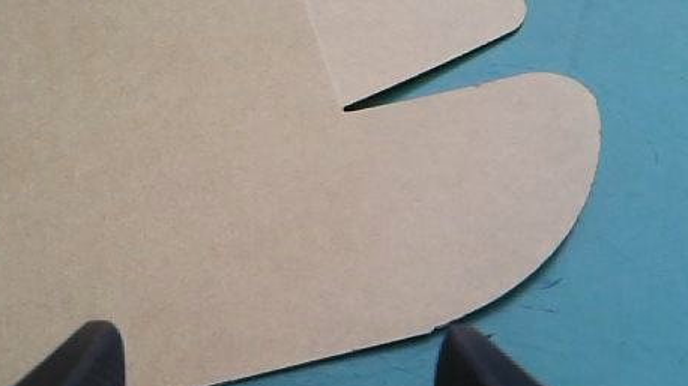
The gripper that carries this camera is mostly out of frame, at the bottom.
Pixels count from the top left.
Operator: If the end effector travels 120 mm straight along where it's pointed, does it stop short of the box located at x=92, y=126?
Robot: Yes.
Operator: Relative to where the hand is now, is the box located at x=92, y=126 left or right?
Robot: Left.
